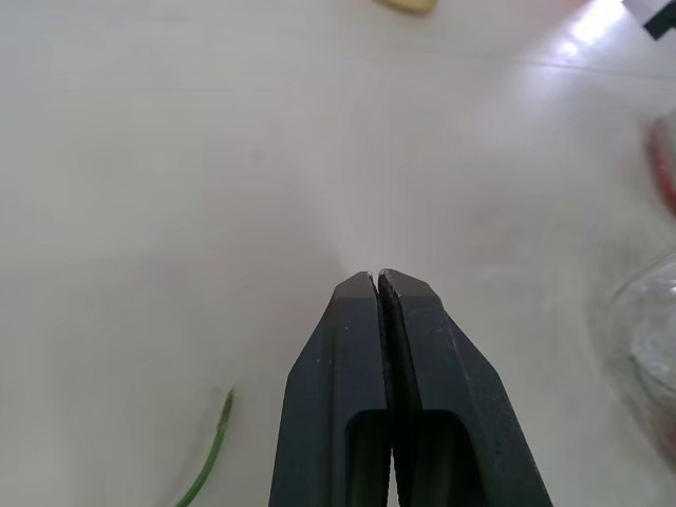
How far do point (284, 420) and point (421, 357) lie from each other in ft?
0.074

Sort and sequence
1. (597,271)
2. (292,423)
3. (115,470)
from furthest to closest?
(597,271), (115,470), (292,423)

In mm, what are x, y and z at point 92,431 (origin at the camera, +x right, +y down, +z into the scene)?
(-62, 44, 102)

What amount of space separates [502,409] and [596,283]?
0.207m

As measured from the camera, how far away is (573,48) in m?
0.443

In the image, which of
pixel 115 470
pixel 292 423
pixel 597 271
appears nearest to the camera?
pixel 292 423

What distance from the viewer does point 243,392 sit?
0.120 metres

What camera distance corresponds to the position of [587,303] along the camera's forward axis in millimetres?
219

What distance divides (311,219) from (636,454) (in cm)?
17.5

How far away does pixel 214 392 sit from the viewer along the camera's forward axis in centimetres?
11.7

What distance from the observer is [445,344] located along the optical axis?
67mm

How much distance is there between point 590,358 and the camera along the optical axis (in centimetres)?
19.9

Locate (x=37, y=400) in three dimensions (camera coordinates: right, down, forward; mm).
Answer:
(-74, 36, 100)

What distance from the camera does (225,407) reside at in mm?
116

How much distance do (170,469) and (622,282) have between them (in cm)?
25.2

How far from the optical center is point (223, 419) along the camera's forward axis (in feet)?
0.376

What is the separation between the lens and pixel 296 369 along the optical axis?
0.065 meters

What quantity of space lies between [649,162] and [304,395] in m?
0.423

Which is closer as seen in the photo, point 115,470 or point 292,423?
point 292,423

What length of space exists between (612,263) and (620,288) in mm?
17

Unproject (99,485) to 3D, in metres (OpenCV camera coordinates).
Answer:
(-0.057, 0.055, 0.097)
